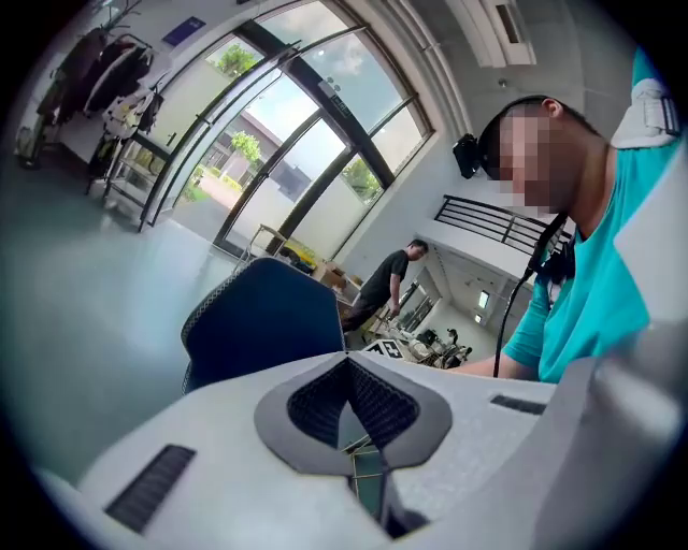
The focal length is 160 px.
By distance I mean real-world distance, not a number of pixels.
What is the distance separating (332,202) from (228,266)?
5.991 ft

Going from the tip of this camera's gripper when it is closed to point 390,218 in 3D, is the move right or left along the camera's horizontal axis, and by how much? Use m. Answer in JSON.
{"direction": "right", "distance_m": 0.835}

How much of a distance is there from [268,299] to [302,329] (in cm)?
13.1

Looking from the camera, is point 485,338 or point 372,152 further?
point 485,338

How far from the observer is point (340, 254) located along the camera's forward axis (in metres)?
2.919

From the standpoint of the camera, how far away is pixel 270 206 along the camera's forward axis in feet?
6.863

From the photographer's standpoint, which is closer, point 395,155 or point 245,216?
point 245,216

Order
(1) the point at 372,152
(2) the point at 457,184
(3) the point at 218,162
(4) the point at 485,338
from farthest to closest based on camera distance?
(4) the point at 485,338, (2) the point at 457,184, (1) the point at 372,152, (3) the point at 218,162

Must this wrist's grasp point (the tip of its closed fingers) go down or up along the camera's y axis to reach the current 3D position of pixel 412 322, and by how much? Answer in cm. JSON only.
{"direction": "down", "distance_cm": 194.8}

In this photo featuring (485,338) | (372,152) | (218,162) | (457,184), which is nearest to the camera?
(218,162)

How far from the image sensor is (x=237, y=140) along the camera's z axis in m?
1.495

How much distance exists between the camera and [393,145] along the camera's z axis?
257.6 centimetres

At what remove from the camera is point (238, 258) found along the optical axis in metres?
2.138

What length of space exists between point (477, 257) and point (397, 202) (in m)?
1.762

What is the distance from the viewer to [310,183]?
2211mm

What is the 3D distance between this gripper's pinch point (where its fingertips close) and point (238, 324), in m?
0.321

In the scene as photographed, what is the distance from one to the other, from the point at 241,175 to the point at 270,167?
1.338ft

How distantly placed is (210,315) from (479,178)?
516.0 centimetres

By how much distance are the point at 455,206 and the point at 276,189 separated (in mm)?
3697

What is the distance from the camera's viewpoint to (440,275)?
512.0 cm

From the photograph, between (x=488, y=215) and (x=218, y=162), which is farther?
(x=488, y=215)

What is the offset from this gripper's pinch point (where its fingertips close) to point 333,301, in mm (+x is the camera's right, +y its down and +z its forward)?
(-46, 35, 401)

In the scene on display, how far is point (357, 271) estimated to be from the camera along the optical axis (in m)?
3.058

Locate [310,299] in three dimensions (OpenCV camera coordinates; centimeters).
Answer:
(-10.0, 7.3, 44.9)

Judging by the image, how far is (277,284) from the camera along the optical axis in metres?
0.382

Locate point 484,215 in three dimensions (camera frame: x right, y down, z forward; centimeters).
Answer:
(288.8, -121.6, 268.1)

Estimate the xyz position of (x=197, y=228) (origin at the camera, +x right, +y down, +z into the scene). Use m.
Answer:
(-2.019, -0.618, 1.719)
